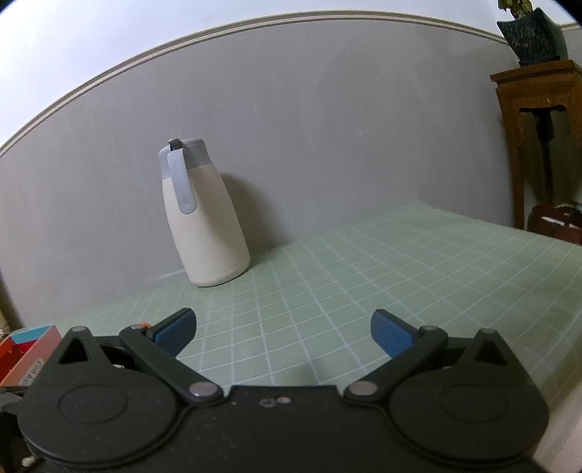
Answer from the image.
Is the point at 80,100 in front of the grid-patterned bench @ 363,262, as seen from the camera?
no
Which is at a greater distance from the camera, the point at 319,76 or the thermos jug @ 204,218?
It would be the point at 319,76.
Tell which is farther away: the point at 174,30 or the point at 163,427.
Looks like the point at 174,30.
